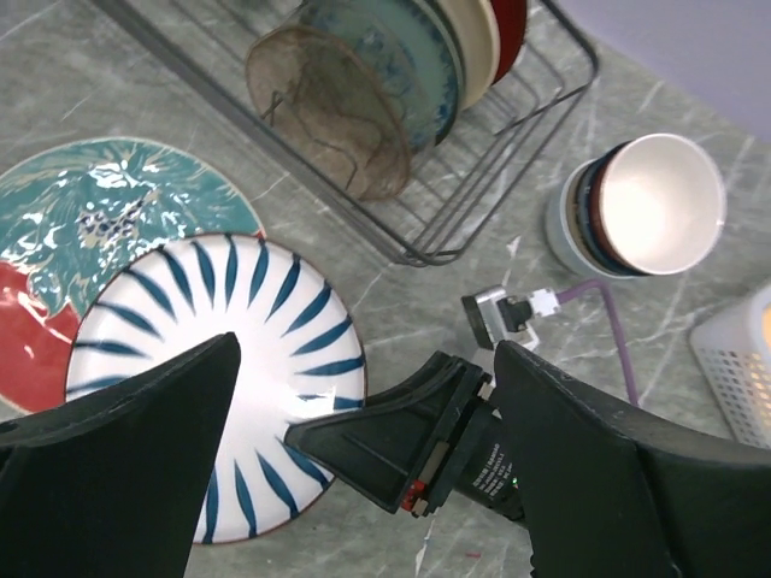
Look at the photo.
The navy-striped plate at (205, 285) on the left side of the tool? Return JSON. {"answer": true}
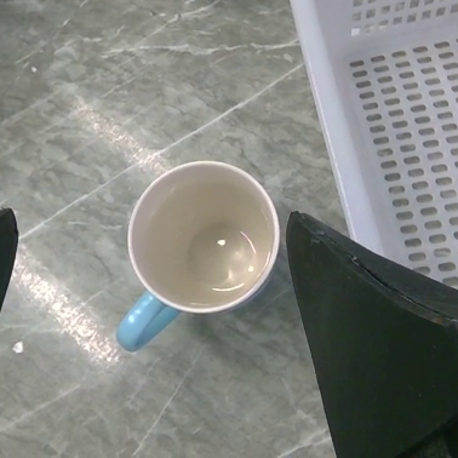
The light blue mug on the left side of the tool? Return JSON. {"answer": false}
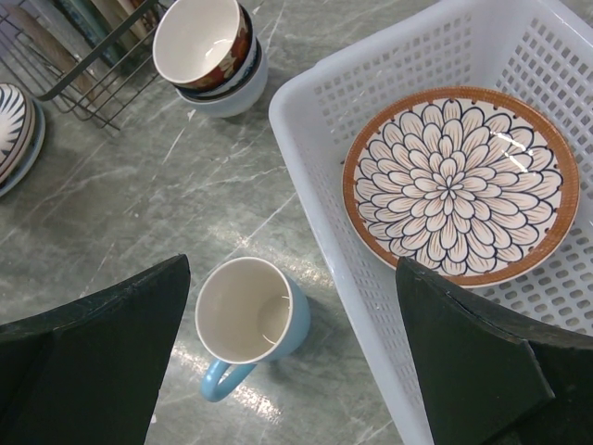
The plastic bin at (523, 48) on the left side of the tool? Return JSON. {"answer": false}
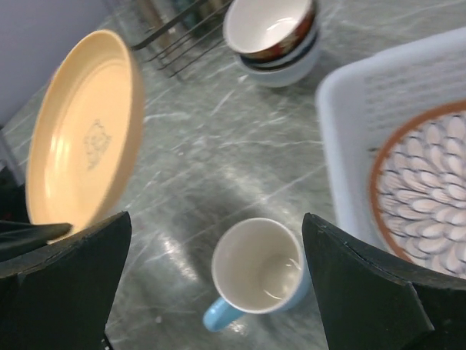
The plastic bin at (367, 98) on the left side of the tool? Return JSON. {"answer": false}
